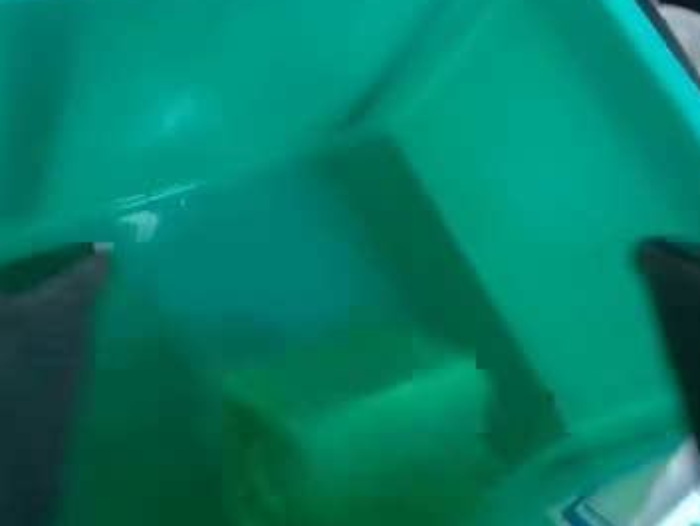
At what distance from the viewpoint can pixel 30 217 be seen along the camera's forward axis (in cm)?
18.0

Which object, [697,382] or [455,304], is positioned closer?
[697,382]

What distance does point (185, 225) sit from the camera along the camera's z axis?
0.706 feet

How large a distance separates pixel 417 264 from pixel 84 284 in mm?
165

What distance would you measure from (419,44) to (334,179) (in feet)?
0.174

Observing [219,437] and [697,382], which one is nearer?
[697,382]

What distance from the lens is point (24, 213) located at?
0.177 meters

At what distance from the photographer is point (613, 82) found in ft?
0.663

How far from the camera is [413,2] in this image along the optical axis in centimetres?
18.8

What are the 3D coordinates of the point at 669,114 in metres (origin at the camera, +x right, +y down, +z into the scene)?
(0.080, -0.038, 0.195)

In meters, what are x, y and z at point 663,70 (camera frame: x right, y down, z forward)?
(0.079, -0.049, 0.195)

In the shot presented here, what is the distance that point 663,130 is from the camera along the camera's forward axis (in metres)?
0.198

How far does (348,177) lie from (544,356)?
0.083m

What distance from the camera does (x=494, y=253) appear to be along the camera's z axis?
0.823 feet

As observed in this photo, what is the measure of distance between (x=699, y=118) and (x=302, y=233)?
11.2cm

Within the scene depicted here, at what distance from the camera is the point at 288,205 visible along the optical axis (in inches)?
9.26

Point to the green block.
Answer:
(359, 449)
